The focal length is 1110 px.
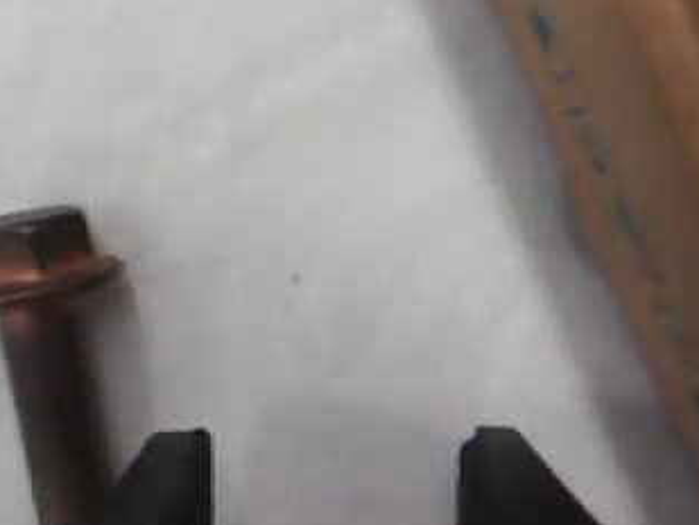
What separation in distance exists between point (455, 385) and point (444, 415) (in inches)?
1.35

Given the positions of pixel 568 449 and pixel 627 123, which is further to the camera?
pixel 568 449

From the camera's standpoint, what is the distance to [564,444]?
0.144 metres

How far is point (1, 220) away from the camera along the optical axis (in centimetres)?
13.0

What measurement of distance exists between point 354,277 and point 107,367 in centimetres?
3.3

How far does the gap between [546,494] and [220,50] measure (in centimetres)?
7.1

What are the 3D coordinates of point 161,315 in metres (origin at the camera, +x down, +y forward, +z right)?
(0.007, 0.140, -0.024)

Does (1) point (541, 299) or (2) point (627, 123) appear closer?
(2) point (627, 123)

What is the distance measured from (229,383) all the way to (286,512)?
0.71 inches

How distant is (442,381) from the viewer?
14.2 centimetres

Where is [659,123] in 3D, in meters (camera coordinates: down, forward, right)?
(-0.012, 0.093, 0.026)

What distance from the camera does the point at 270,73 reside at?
137 mm

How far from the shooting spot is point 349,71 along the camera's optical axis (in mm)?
138

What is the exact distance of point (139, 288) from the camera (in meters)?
0.139

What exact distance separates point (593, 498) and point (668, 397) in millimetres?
17

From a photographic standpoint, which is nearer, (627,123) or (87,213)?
(627,123)

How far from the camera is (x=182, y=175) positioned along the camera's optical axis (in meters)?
0.138

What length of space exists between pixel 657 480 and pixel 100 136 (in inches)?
3.27

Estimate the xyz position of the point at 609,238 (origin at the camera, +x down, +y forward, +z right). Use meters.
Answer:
(-0.003, 0.131, 0.031)

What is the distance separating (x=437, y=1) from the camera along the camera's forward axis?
13.7 cm

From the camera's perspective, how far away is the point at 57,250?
0.129m
